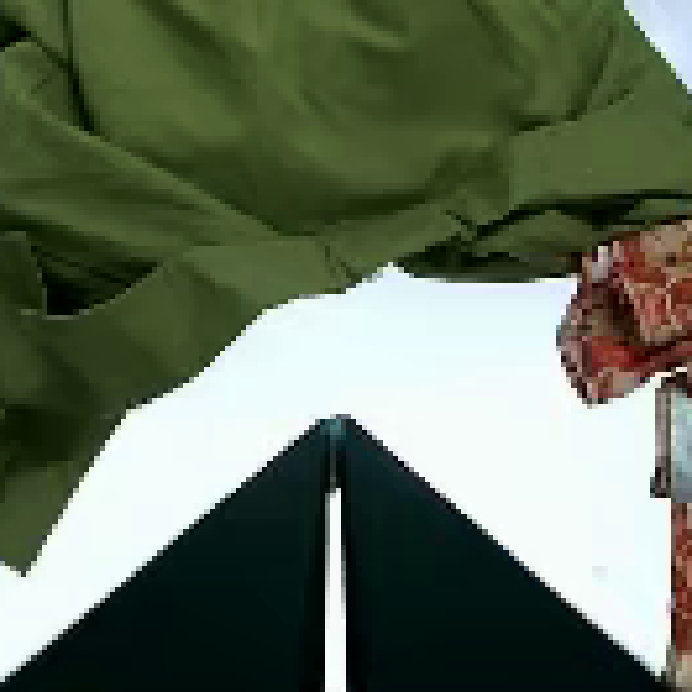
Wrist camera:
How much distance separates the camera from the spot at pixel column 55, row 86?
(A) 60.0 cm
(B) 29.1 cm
(A) 60.0 cm
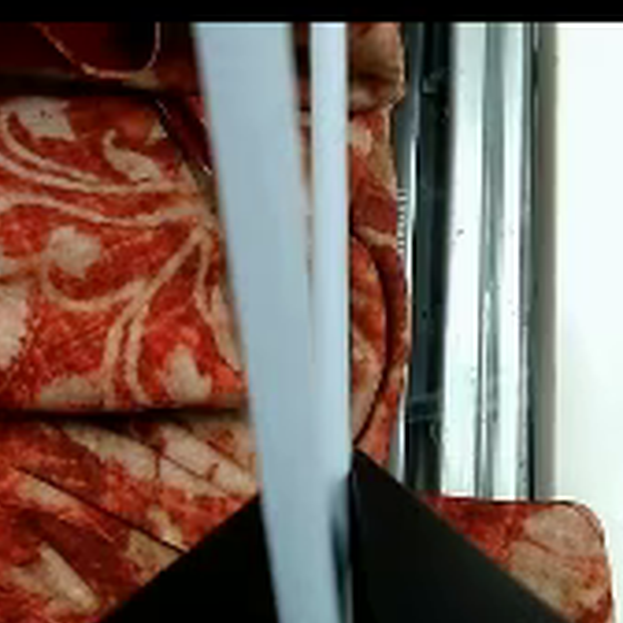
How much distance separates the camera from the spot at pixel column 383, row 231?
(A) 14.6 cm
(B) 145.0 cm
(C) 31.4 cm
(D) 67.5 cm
(C) 31.4 cm
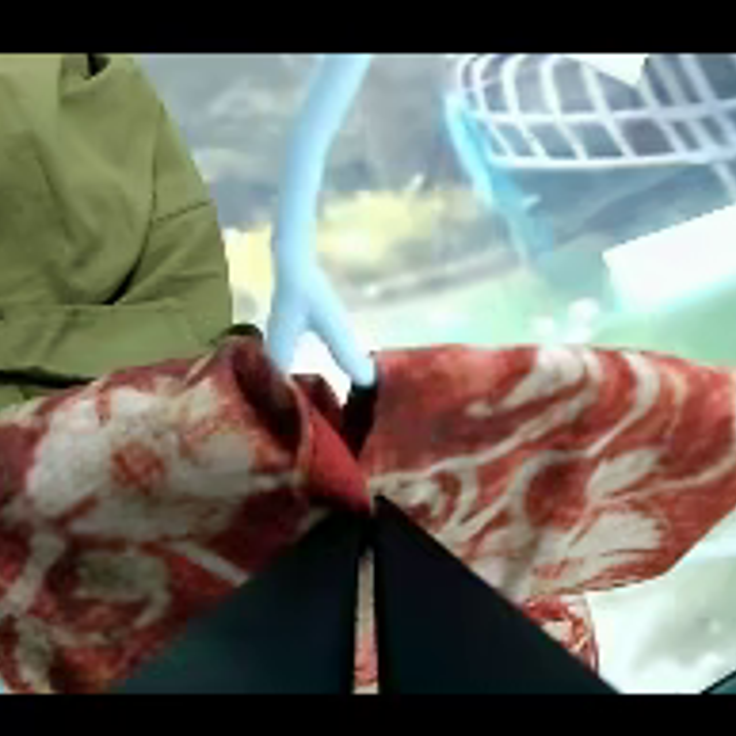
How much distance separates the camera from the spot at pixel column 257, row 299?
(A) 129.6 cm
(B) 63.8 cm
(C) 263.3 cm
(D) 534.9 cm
(B) 63.8 cm
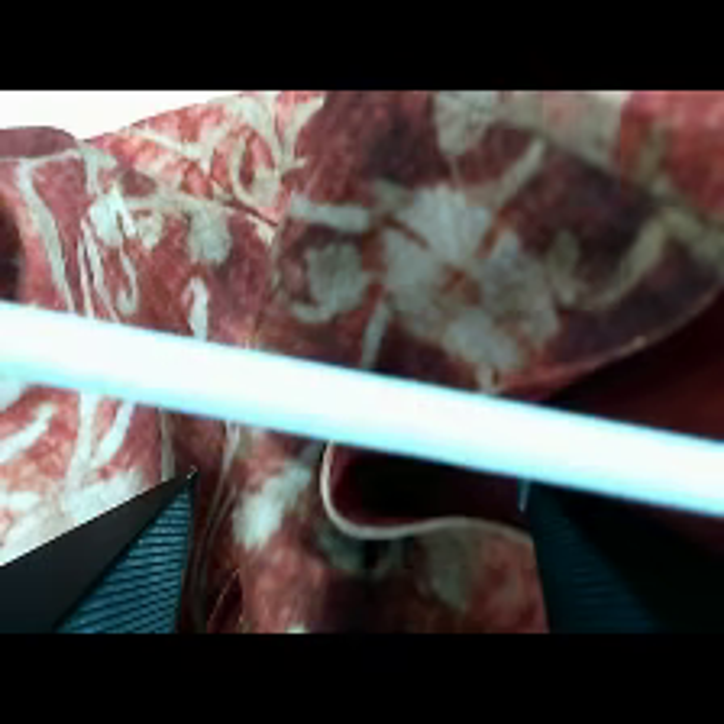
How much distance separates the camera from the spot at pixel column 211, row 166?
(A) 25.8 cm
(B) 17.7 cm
(A) 25.8 cm
